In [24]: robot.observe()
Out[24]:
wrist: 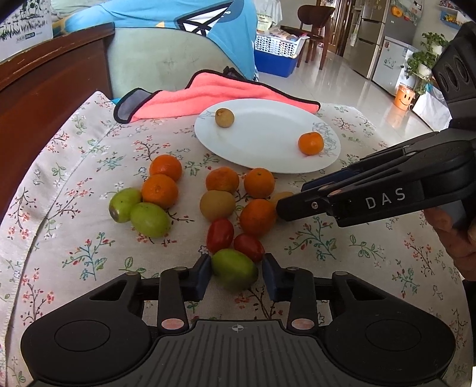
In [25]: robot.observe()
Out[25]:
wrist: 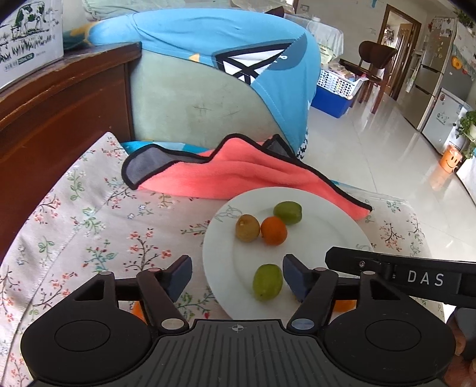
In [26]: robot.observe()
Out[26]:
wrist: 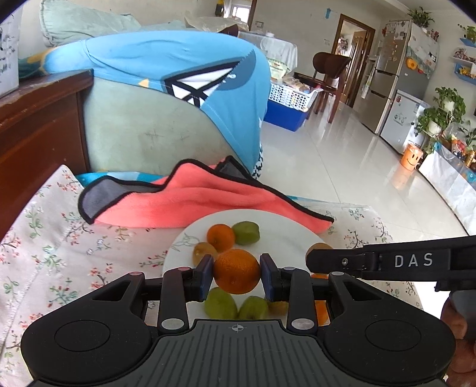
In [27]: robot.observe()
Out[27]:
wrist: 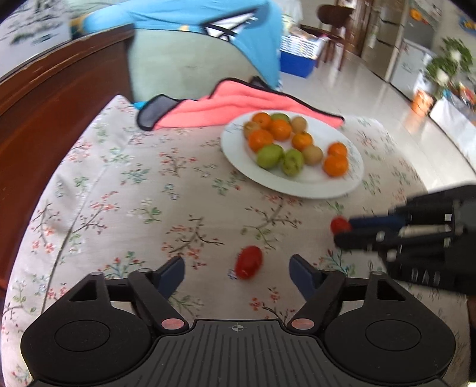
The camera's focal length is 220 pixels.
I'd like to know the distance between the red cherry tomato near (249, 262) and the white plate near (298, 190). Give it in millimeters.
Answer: 103 millimeters
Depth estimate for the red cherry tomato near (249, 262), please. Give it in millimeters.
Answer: 180 millimeters
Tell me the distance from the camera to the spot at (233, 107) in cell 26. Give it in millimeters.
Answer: 299 millimeters
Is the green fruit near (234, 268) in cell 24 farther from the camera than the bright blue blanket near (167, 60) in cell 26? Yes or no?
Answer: No
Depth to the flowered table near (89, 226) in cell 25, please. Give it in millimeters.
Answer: 230 millimeters
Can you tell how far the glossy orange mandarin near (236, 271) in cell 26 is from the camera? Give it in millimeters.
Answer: 127 millimeters
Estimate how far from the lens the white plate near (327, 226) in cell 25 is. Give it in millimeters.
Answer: 273 millimeters
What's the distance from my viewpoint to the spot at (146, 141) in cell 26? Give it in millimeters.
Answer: 338 millimeters
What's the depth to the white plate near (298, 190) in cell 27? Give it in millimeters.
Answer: 238 millimeters
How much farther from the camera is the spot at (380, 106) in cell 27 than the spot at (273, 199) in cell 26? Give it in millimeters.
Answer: 1127 millimeters
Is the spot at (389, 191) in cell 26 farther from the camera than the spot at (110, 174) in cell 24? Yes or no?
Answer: Yes
